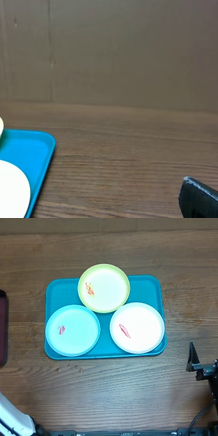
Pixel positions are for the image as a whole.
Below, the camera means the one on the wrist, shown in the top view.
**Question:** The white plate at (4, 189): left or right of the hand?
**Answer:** Pretty sure it's left.

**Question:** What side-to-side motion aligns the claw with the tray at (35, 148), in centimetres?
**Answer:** About 9.5 centimetres left, I think.

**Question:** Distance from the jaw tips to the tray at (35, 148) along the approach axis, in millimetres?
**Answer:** It's 281 millimetres.

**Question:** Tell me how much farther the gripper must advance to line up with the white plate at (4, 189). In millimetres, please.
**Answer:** The white plate at (4, 189): 163 millimetres.

